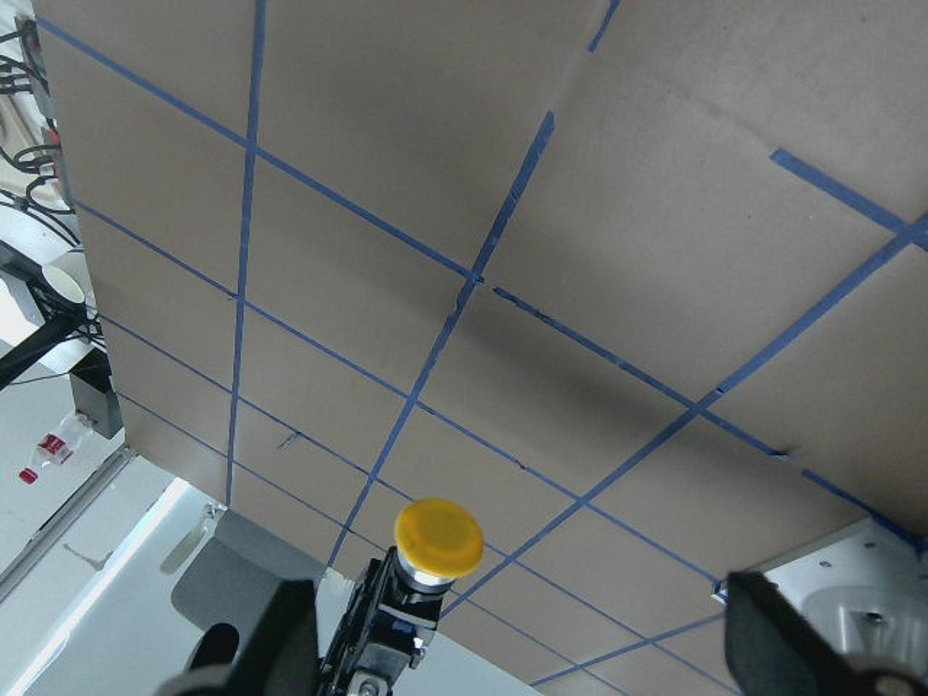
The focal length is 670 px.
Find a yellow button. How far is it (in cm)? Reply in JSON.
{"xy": [440, 537], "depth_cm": 37.1}
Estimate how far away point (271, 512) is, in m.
1.298
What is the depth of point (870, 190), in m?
0.424
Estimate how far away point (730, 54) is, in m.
0.404
